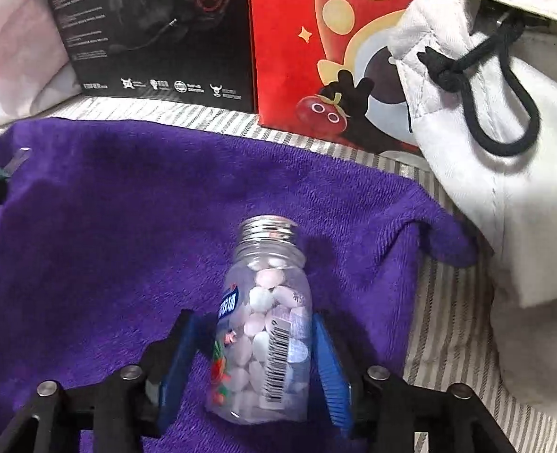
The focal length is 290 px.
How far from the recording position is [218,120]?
0.693 ft

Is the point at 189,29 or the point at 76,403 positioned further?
the point at 189,29

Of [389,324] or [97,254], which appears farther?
[97,254]

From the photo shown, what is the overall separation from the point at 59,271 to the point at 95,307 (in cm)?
3.8

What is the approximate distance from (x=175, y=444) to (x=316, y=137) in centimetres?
19.3

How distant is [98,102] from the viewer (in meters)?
0.241

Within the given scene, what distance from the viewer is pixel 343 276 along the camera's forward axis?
0.135 meters

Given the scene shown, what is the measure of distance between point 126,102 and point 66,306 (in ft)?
0.662

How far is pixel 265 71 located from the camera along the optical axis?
6.64 inches

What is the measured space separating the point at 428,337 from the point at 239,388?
0.098 metres

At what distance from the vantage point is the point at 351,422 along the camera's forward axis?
0.062 metres

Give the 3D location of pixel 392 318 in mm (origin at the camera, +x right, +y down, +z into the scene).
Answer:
(44, 34, 100)

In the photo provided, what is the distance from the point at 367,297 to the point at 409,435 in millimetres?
78

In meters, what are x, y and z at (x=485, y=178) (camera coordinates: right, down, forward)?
(0.064, -0.015, 0.071)

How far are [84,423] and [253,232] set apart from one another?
94 millimetres

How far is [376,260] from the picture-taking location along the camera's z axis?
125 millimetres

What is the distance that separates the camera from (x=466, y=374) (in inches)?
4.44

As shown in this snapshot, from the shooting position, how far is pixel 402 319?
97mm

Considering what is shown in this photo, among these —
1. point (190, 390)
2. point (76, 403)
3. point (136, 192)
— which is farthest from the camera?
point (136, 192)

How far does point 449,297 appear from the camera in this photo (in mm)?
136

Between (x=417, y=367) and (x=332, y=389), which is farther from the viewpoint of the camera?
(x=417, y=367)

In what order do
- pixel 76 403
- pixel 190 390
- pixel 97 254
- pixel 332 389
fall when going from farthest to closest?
pixel 97 254 > pixel 190 390 > pixel 332 389 > pixel 76 403

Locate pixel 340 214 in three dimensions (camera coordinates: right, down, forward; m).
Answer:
(0.029, -0.006, 0.136)
